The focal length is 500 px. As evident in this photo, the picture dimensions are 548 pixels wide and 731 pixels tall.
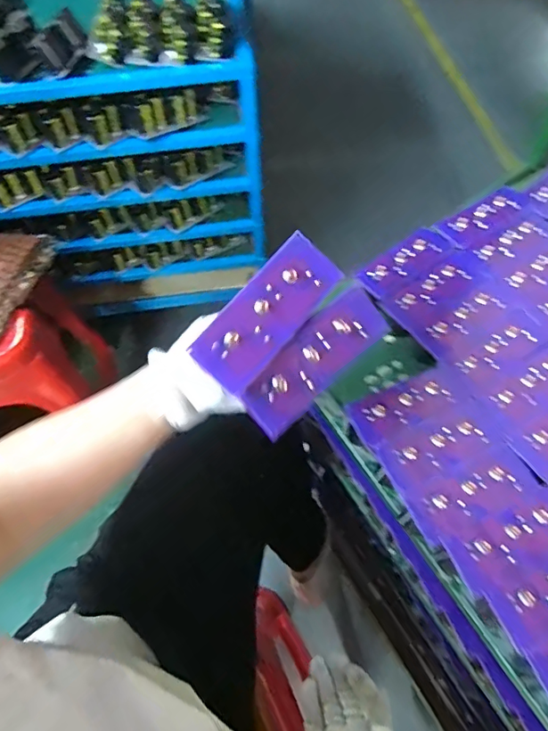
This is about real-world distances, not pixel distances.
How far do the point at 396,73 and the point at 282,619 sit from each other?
2004 millimetres

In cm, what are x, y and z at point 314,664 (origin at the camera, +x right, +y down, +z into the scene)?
(3.7, 27.2, 49.6)

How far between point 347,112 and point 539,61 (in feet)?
3.327

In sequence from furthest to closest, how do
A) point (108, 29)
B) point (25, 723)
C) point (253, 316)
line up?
point (108, 29) > point (253, 316) > point (25, 723)

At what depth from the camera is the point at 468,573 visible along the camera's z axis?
19.13 inches

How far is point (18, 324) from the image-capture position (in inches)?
33.11

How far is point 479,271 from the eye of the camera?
651mm

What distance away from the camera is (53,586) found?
1.826ft

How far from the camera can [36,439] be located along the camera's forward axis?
429mm

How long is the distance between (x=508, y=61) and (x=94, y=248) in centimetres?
229.8

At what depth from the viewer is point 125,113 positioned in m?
0.824

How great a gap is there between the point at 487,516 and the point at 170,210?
32.60 inches

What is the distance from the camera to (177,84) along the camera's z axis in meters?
0.763

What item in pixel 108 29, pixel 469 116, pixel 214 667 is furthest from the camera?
pixel 469 116

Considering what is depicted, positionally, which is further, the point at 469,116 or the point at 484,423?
the point at 469,116

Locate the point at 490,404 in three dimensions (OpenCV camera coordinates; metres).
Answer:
(0.244, 0.039, 0.574)

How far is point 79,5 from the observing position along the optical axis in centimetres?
92.9

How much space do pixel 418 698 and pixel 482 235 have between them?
0.812 meters

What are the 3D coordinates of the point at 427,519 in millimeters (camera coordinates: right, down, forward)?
(150, 147, 512)

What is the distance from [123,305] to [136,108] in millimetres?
554

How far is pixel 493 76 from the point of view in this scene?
2.294 metres

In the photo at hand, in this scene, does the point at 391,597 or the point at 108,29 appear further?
the point at 391,597

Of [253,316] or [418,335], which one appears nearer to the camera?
[253,316]
